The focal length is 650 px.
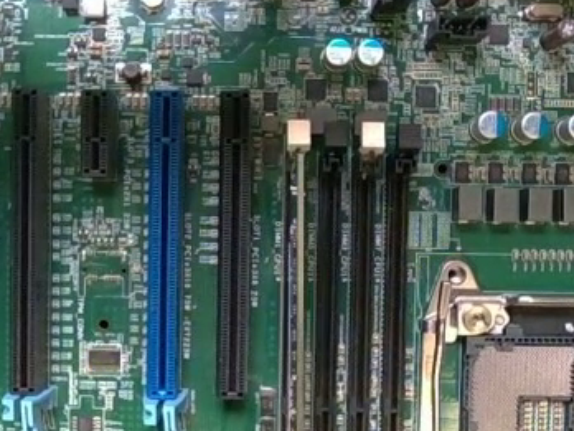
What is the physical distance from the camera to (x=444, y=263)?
0.20 meters

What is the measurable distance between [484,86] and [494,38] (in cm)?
1.5

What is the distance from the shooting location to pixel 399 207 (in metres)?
0.20

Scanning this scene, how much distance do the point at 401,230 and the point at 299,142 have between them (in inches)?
1.71

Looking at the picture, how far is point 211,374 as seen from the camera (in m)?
0.20

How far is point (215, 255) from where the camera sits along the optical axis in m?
0.20

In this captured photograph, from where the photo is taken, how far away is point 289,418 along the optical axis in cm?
19.6

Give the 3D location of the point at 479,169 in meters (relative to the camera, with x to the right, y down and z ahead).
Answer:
(0.058, -0.014, 0.202)

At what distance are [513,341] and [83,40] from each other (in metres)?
0.16

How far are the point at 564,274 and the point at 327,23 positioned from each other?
105 millimetres

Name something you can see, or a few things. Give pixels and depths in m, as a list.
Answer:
- bare CPU socket (545, 416): 0.200 m
- ram (292, 326): 0.197 m

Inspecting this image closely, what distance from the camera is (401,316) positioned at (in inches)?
7.77

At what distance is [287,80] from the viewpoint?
200mm

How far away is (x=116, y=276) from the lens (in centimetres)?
19.5

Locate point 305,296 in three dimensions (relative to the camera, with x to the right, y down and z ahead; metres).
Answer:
(0.006, 0.025, 0.196)
